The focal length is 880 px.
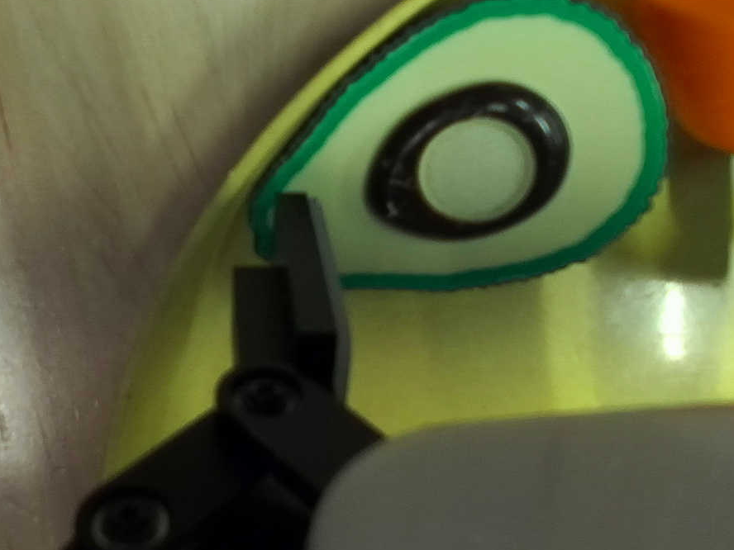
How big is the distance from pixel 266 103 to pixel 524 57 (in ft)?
0.161

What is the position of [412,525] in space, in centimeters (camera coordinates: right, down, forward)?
(0.3, 2.0, 7.3)

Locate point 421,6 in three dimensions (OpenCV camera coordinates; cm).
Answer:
(0.8, -4.1, 13.7)

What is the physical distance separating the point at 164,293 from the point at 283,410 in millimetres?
52

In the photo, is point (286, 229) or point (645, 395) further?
point (645, 395)

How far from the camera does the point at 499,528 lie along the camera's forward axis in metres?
0.073

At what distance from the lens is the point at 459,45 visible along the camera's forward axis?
137 mm

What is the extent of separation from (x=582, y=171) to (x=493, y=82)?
2.1 centimetres

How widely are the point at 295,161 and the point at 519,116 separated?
0.116 feet

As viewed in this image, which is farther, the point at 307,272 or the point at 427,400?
the point at 427,400

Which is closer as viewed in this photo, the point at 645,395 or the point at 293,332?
the point at 293,332

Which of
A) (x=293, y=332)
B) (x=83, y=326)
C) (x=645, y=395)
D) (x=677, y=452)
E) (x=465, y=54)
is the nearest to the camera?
(x=677, y=452)

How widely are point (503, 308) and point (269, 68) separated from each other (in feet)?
0.216

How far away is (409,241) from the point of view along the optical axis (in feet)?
0.497

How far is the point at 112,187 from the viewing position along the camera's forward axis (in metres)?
0.163

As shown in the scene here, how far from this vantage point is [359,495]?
0.076 metres

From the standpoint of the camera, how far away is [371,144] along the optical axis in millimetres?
143

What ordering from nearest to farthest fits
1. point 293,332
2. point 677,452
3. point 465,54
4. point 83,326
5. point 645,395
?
point 677,452
point 293,332
point 465,54
point 83,326
point 645,395

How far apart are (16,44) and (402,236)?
0.258ft

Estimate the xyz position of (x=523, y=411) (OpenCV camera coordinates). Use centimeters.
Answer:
(3.1, 2.8, 18.9)

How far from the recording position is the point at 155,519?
0.302ft

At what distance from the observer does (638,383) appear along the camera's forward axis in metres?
0.191

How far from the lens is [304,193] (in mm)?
139
